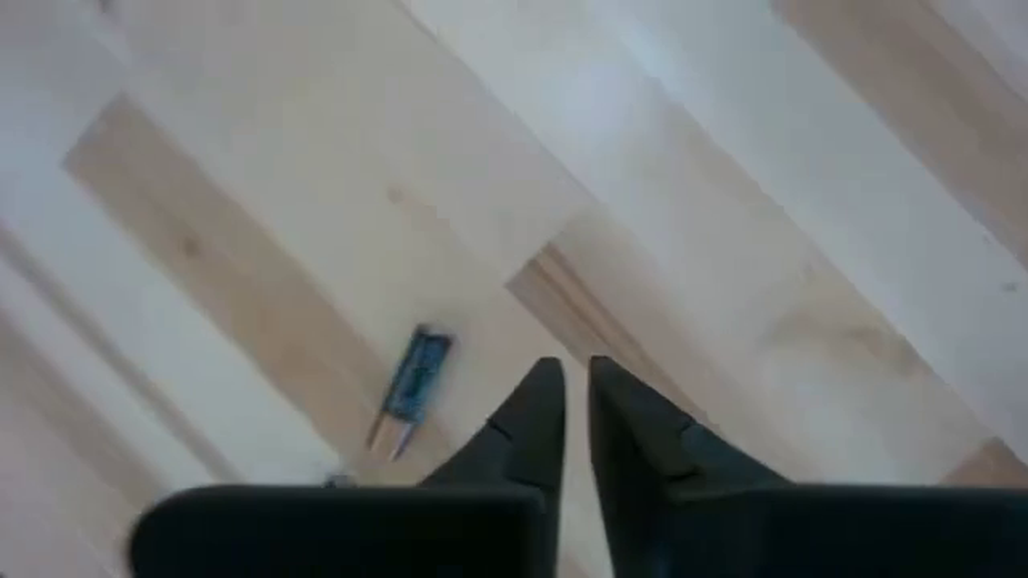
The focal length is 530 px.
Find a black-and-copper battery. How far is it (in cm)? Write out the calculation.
Location: (402, 415)
Edges: (383, 456), (437, 329)
Size in pixels = sqrt((437 - 383)**2 + (456 - 329)**2) = 138 px
True size ~ 5.2 cm
Depth = focal length * true size / size in pixels = 530 * 5.2 / 138 = 20.0 cm
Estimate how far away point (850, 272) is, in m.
0.179
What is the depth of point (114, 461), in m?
0.203
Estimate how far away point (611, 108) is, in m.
0.181
